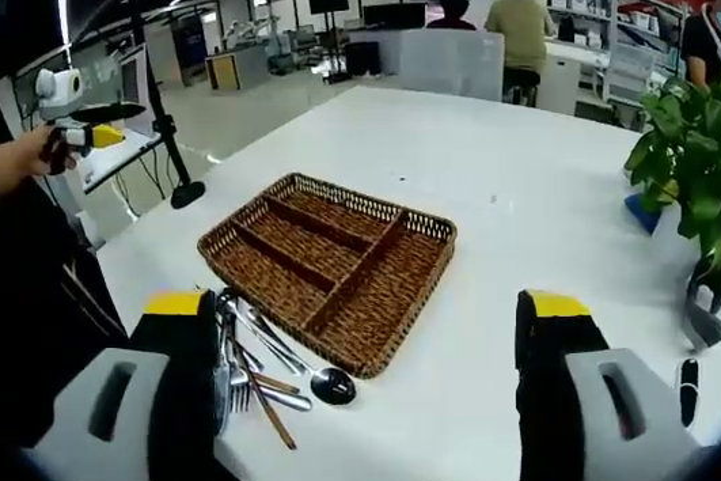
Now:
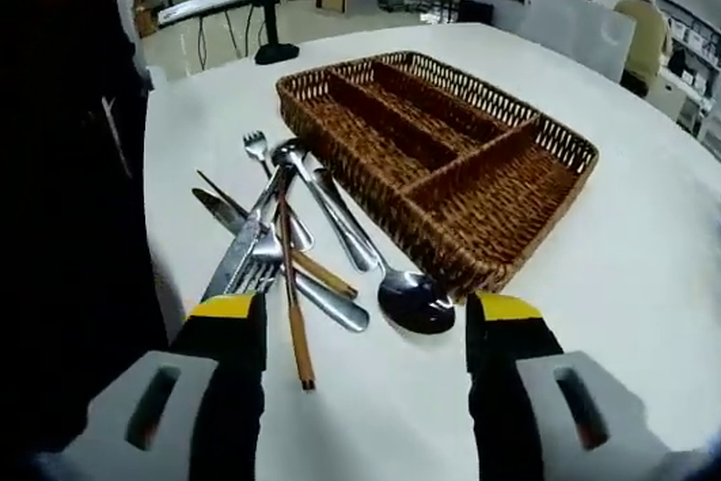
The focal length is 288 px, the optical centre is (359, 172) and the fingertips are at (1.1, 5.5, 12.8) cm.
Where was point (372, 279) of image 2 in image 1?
[304, 378]
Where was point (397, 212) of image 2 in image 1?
[303, 338]
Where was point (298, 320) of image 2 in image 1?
[272, 412]
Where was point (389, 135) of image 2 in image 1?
[289, 267]
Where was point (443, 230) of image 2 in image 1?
[334, 342]
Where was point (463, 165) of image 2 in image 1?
[340, 288]
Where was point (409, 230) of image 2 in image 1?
[313, 347]
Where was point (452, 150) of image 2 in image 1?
[331, 278]
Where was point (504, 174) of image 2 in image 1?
[380, 273]
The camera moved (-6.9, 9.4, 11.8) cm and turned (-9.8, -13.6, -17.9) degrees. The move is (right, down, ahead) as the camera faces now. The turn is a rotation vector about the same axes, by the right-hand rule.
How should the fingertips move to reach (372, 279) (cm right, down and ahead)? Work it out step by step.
Same point in image 1: (304, 378)
Lens distortion: too large to triangulate
Estimated depth ~ 20.8 cm
Right of the camera ~ 1.0 cm
Down from the camera ~ 8.1 cm
From the fingertips = (right, down, depth) - fingertips = (1.0, 8.1, 20.8) - (1.1, 5.5, 12.8) = (-0.1, 2.6, 8.0) cm
Is that point where the fingertips would close? no
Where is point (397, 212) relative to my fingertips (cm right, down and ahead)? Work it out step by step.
Same point in image 1: (303, 338)
Lens distortion: too large to triangulate
Estimated depth ~ 21.6 cm
Right of the camera = (x - centre x) * depth / focal length = (397 - 359) * 21.6 / 288 = 2.9 cm
Down from the camera = (y - centre y) * depth / focal length = (212 - 172) * 21.6 / 288 = 3.0 cm
From the fingertips = (right, down, depth) - fingertips = (2.9, 3.0, 21.6) - (1.1, 5.5, 12.8) = (1.8, -2.5, 8.8) cm
Is that point where the fingertips would close? no
